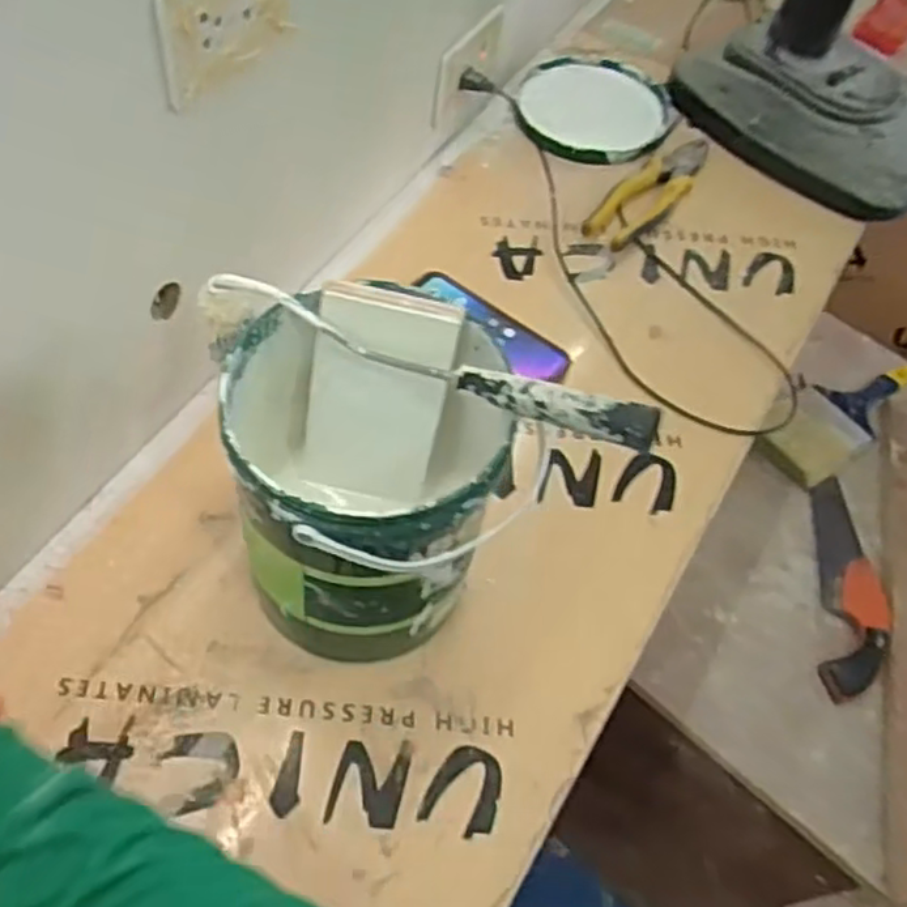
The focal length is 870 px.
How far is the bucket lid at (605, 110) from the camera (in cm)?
97.6
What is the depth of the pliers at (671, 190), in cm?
90.3
